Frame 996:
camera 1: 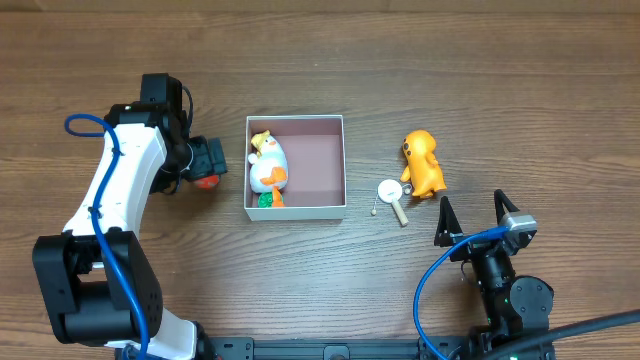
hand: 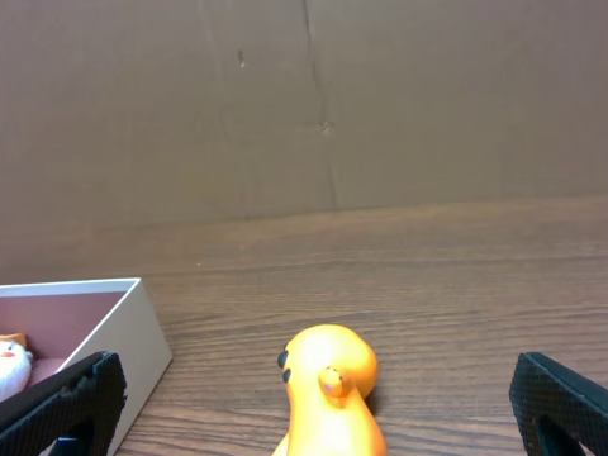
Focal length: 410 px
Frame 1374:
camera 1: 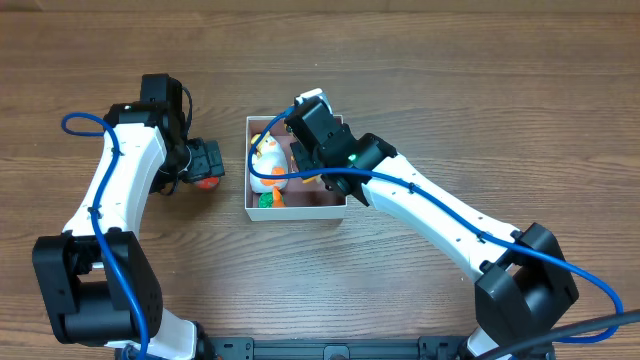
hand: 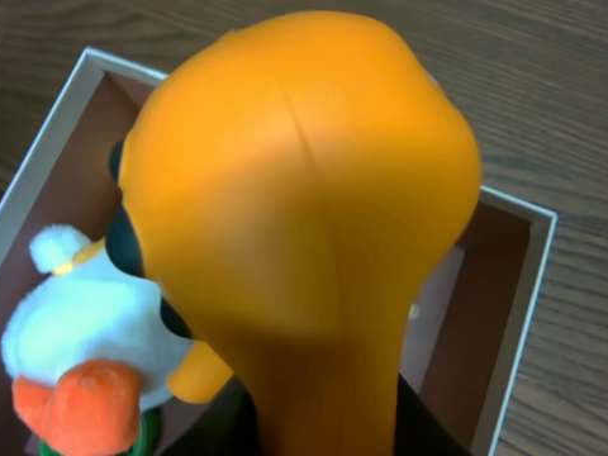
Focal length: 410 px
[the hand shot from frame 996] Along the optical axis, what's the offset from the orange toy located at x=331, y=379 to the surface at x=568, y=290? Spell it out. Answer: One hundred thirty-eight millimetres
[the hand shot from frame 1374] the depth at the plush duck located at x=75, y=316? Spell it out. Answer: One hundred sixty millimetres
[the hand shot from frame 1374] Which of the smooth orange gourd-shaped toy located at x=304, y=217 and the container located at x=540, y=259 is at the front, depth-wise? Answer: The smooth orange gourd-shaped toy
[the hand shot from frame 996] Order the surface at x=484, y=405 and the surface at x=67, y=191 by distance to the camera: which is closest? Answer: The surface at x=484, y=405
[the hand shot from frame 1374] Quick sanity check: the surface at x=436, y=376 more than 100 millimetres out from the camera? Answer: Yes
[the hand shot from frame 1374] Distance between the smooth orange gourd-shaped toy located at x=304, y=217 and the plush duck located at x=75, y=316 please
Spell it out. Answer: One hundred thirty-nine millimetres
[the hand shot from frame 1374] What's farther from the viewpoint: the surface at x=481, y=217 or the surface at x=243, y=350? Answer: The surface at x=481, y=217
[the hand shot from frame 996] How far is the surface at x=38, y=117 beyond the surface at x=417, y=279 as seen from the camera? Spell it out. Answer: Two hundred sixteen millimetres
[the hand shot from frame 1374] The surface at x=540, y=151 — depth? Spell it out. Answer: Two hundred forty-one millimetres
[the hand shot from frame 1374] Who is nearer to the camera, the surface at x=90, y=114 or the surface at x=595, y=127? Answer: The surface at x=90, y=114
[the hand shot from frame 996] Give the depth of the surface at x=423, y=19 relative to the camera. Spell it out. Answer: Five hundred millimetres
